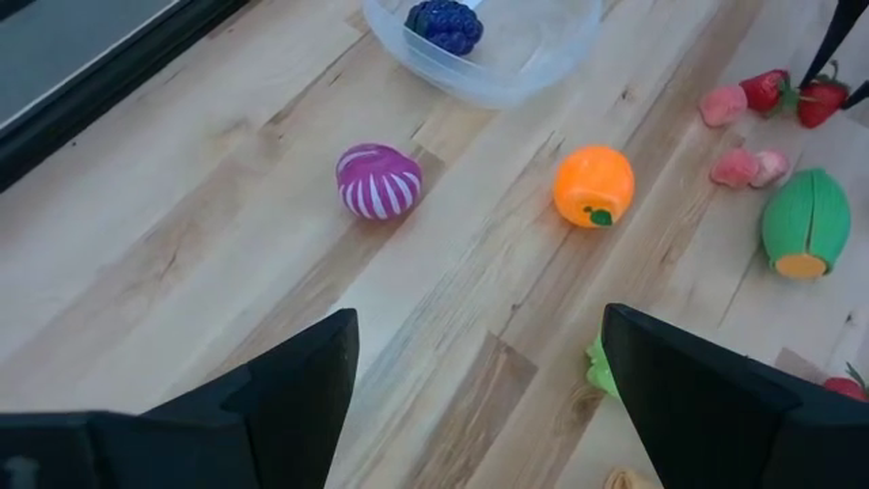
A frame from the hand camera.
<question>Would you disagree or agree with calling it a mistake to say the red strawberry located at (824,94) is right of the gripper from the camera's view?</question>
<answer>disagree</answer>
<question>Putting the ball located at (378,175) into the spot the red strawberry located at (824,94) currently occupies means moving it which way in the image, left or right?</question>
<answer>right</answer>
